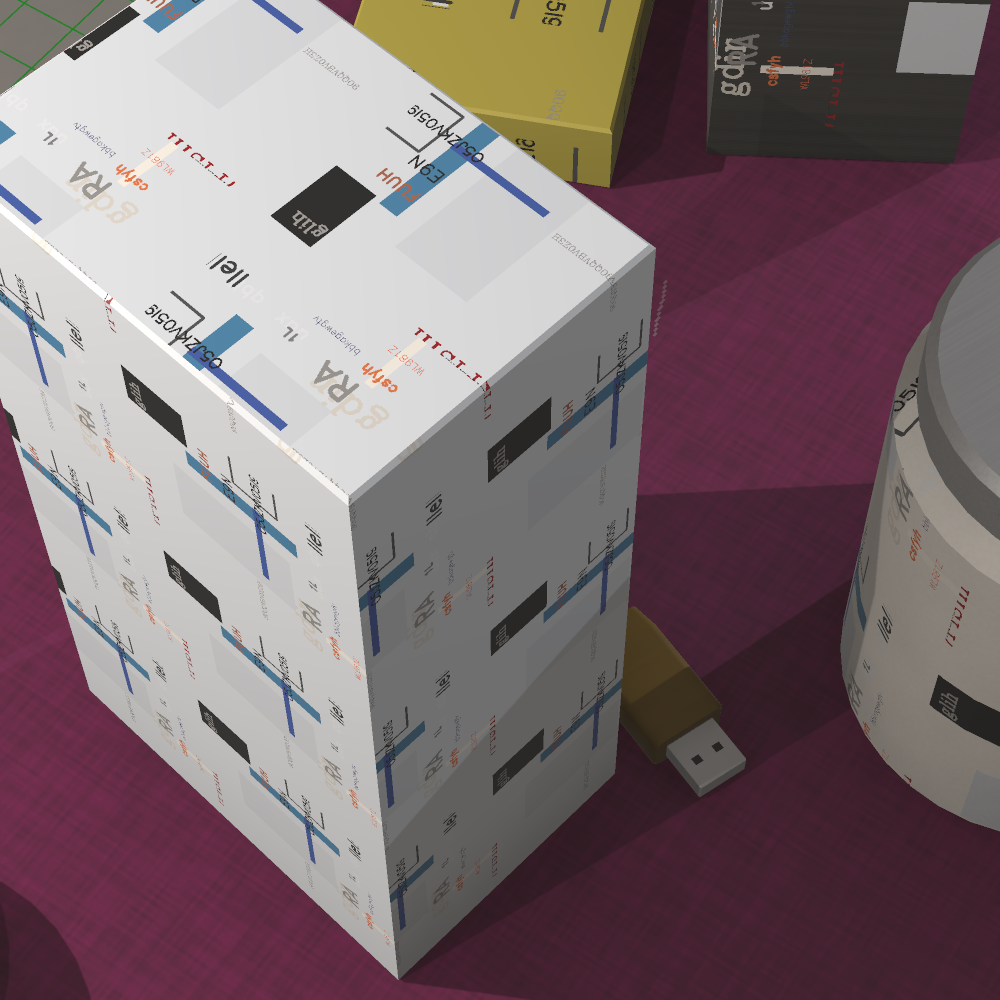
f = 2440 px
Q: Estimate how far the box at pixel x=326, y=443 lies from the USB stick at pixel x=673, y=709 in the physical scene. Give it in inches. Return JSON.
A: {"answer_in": 7.2}
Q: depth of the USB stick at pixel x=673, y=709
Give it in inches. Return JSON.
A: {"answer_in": 20.1}
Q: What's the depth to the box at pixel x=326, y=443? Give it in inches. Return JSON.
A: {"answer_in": 13.6}
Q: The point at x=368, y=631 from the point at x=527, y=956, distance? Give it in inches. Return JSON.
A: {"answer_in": 5.6}
